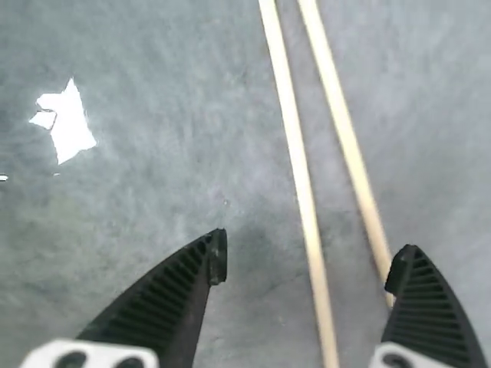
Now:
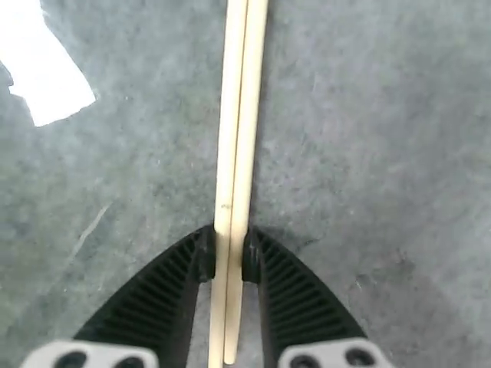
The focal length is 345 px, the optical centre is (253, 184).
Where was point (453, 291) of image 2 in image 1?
hidden
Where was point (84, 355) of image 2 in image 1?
on the gripper
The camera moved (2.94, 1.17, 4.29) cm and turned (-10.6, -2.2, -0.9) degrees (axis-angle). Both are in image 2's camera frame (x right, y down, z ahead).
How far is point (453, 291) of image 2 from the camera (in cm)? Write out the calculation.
Match in image 1: hidden, so can't triangulate
Depth by eye: about 12.5 cm
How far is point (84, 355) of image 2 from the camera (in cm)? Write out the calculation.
Match in image 1: it moves with the camera, so can't triangulate
Depth by eye: about 7.2 cm
